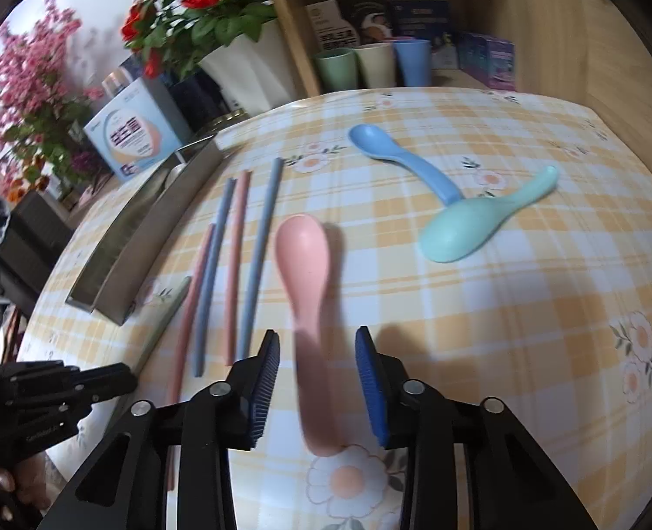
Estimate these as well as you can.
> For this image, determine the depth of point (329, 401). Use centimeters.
Point (329, 401) sits about 12.1 centimeters away.
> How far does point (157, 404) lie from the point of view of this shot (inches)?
Its depth is about 5.5 inches.
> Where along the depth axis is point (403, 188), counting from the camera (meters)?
That's 0.206 meters.
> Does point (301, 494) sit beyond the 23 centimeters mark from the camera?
no
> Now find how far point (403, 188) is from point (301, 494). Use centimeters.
Around 21.8 centimeters.
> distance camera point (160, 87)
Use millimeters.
The camera is 444 millimeters from point (160, 87).
